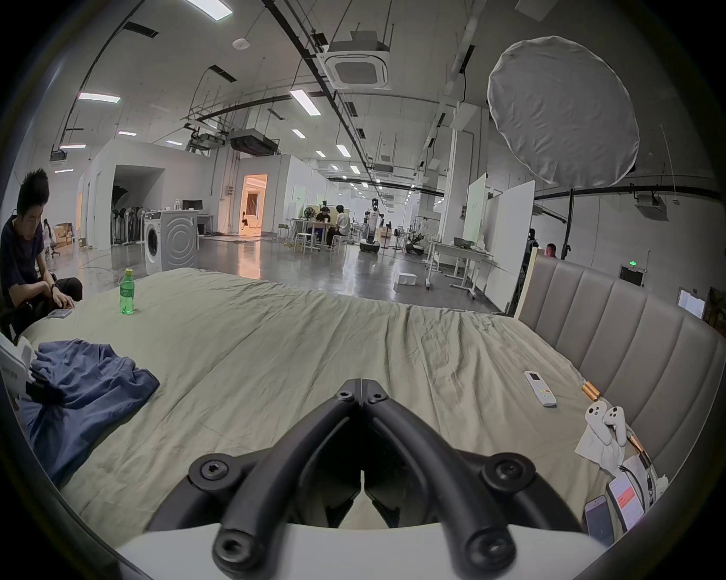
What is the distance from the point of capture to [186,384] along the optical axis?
0.301 m

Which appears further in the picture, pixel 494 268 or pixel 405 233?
pixel 405 233

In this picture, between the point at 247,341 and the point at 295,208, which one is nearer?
the point at 247,341

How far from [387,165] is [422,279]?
18.444 ft

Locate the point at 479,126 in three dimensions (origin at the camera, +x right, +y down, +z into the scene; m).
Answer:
(3.399, -4.811, 4.461)

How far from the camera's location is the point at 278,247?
17.301 ft

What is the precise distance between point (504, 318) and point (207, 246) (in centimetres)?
609.1

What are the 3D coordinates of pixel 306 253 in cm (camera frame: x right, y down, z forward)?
(-136.2, -88.9, 498.3)

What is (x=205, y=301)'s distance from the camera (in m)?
0.664

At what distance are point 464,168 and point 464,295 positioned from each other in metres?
4.070

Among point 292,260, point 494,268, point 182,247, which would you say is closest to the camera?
point 182,247

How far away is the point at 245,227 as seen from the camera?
264.01 inches

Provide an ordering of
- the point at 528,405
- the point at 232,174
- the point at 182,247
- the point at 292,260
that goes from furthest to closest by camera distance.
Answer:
the point at 232,174 → the point at 292,260 → the point at 182,247 → the point at 528,405

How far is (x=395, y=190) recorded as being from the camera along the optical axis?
6932 millimetres

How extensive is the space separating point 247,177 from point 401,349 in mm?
8203

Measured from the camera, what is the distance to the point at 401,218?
7165 millimetres

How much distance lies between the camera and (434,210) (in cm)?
686.8

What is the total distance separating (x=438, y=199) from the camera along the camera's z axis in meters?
6.756

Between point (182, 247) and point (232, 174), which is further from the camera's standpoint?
point (232, 174)

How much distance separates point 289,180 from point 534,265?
290.05 inches

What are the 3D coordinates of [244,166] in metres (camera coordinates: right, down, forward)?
(-4.240, -4.440, 6.092)

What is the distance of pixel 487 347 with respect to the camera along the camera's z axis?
0.625 m

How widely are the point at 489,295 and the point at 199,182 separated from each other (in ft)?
28.916
